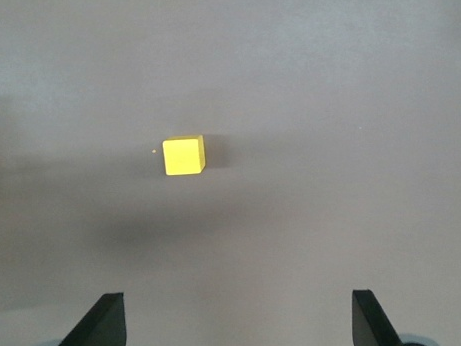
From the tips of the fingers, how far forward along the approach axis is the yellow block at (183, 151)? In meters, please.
0.377 m
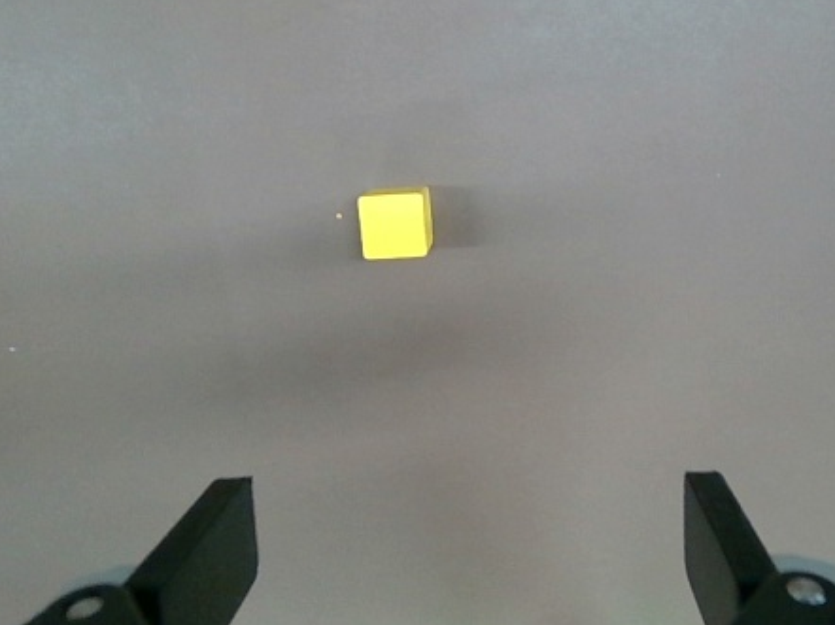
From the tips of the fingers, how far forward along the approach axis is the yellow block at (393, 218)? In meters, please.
0.392 m
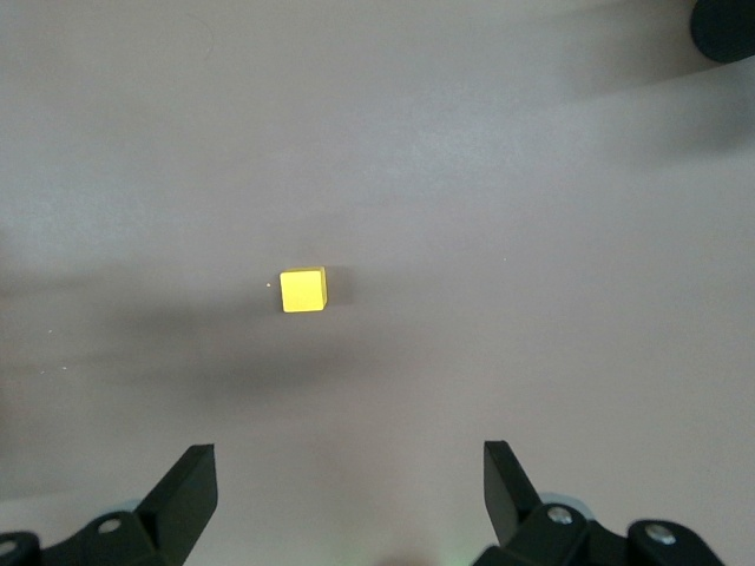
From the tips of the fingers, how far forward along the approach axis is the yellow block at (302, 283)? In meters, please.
0.393 m
